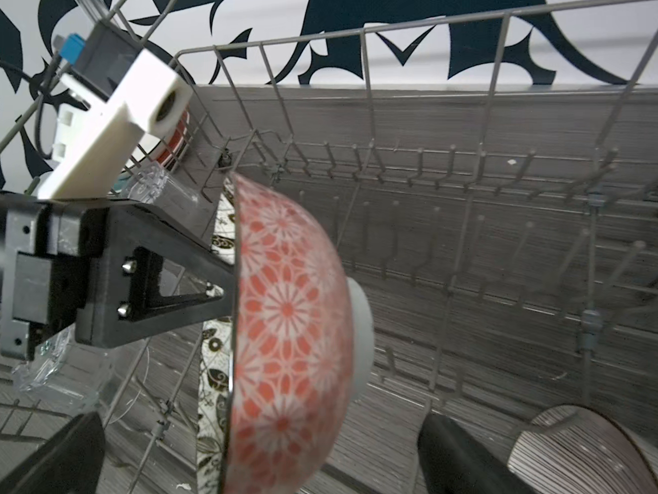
What's the z-distance of point (401,90) from the camera?
About 50.6cm.
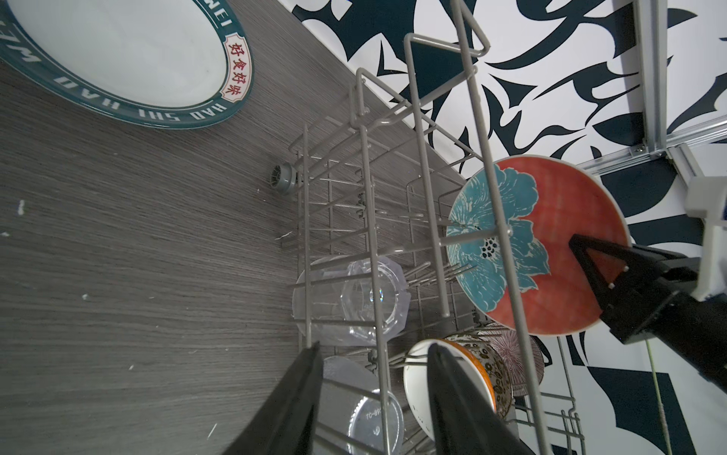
What's the z-distance of the flower plate near (562,205) from the camera?
About 31.9cm.
